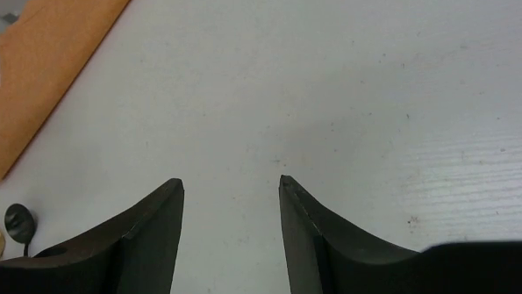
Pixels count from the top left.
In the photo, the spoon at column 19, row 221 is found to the left of the gripper.
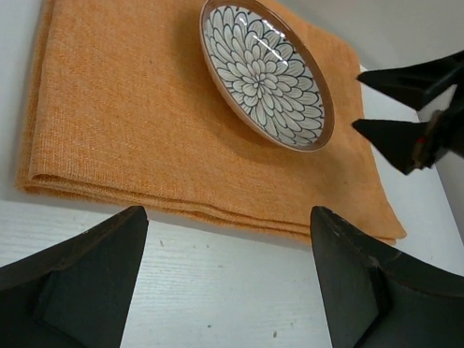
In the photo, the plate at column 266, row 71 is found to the right of the gripper.
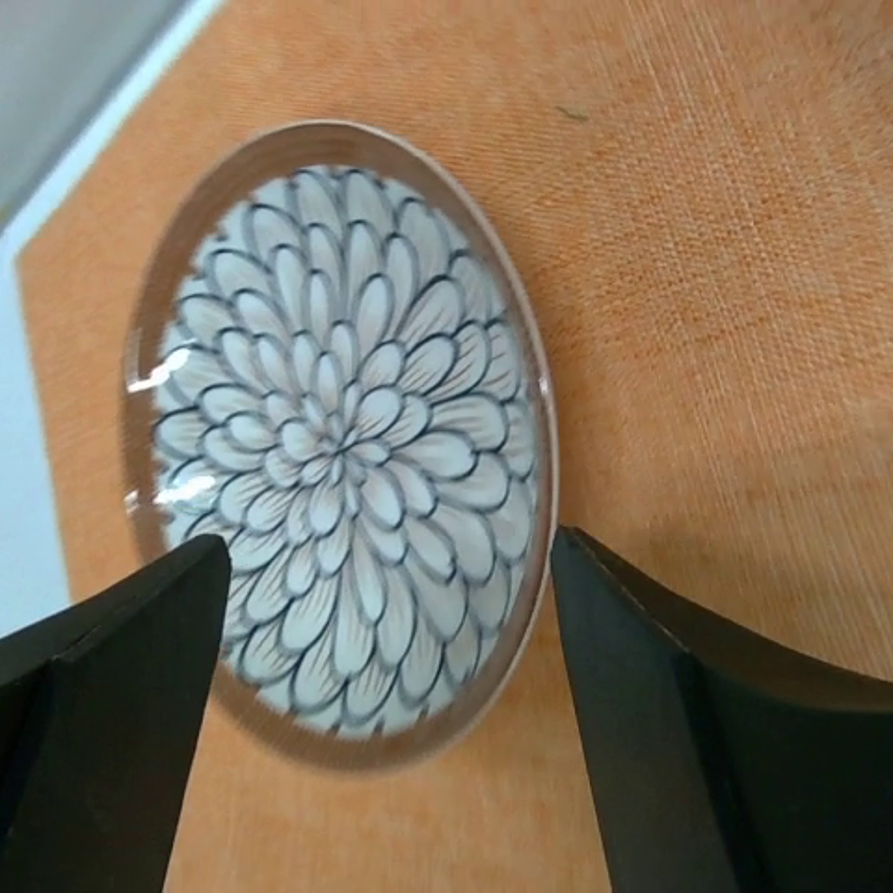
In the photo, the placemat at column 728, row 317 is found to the right of the gripper.
